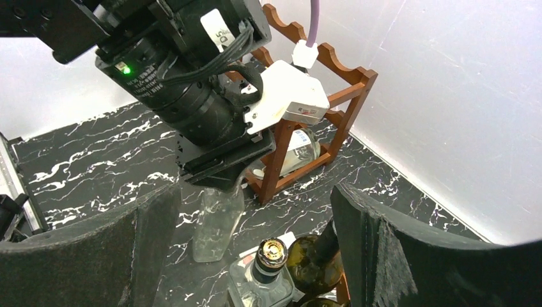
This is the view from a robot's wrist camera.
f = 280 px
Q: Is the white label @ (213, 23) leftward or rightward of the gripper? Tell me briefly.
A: Left, I think.
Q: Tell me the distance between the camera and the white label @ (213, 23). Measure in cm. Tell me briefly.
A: Somewhere near 17.4 cm.
